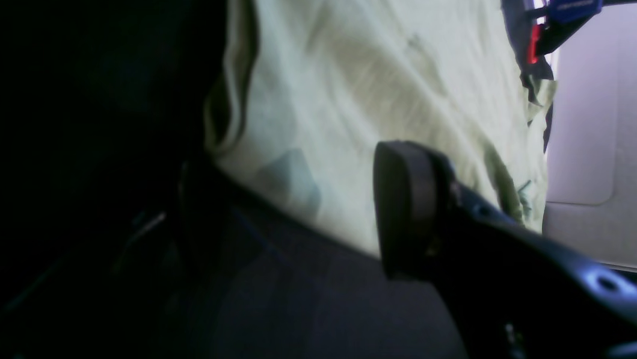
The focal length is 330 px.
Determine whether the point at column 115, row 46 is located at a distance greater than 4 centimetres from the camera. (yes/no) yes
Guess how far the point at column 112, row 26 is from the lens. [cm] 8.8
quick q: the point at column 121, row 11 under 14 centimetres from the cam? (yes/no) yes
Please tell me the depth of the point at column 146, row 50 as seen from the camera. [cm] 9.5
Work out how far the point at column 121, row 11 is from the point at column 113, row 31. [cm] 0.6
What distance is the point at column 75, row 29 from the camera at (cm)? 8.2
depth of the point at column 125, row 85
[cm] 9.2
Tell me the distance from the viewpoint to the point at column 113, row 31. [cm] 8.8
